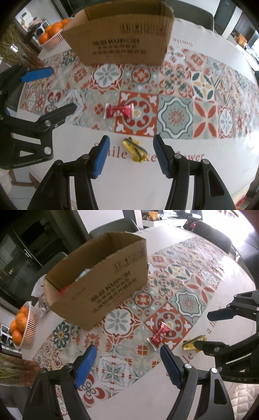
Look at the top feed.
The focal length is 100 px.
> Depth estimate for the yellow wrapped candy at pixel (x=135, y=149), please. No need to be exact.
Approximately 18 centimeters.
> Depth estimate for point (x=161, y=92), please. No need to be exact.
Approximately 23 centimeters.
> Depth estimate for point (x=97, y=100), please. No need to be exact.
Approximately 24 centimeters.
